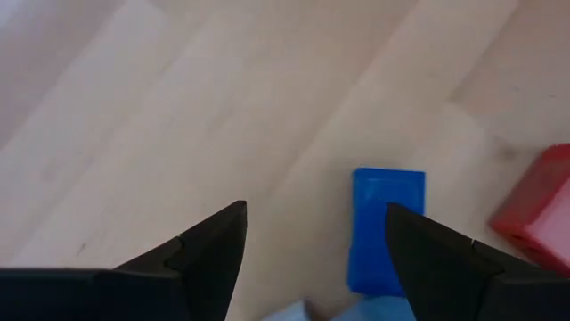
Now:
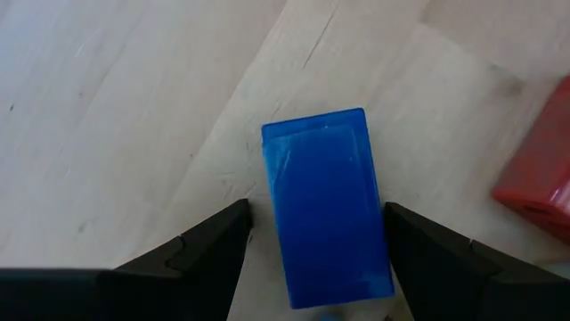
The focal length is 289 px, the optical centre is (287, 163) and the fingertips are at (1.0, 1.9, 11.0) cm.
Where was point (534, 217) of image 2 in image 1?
[516, 242]
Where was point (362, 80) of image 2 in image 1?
[404, 140]
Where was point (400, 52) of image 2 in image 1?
[432, 125]
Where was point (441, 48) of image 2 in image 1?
[461, 125]
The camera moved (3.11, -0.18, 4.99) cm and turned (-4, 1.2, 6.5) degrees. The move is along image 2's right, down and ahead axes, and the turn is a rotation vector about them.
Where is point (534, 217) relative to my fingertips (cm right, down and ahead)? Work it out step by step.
Same point in image 1: (516, 242)
Lens distortion: small
Corrected for the turn = (516, 242) rotated by (4, -1.2, -6.5) degrees = (509, 195)
Shift in x = 509 − 534 = -25 px
Pixels from centre = 509 − 287 = 222 px
Depth = (focal length × move right − pixels from centre × move ahead) / shift = (289 × 3.11 − 222 × 4.99) / (-25) = (898.79 − 1107.78) / (-25) = -208.99 / (-25) = 8.4 cm
Right of the camera = (x − centre x) × depth / focal length = (534 − 287) × 8.4 / 289 = 7.2 cm
Down from the camera = (y − centre y) × depth / focal length = (217 − 163) × 8.4 / 289 = 1.6 cm
Offset = (right, down, depth) − fingertips = (7.2, 1.6, 8.4) − (1.0, 1.9, 11.0) = (6.2, -0.3, -2.6) cm
If I closed now, would that point be between the fingertips? no
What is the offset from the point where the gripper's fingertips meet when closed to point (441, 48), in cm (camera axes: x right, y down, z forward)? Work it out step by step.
Same point in image 1: (461, 125)
Lens distortion: small
Corrected for the turn = (461, 125) rotated by (4, -1.2, -6.5) degrees = (449, 86)
Shift in y = 86 − 48 = 38 px
Pixels from centre = 86 − 163 = -77 px
Depth = (focal length × move down − pixels from centre × move ahead) / shift = (289 × (-0.18) − (-77) × 4.99) / 38 = (-52.02 − (-384.23)) / 38 = 332.21 / 38 = 8.7 cm
Right of the camera = (x − centre x) × depth / focal length = (441 − 287) × 8.7 / 289 = 4.6 cm
Down from the camera = (y − centre y) × depth / focal length = (48 − 163) × 8.7 / 289 = -3.5 cm
Offset = (right, down, depth) − fingertips = (4.6, -3.5, 8.7) − (1.0, 1.9, 11.0) = (3.6, -5.4, -2.3) cm
If I closed now, would that point be between the fingertips? no
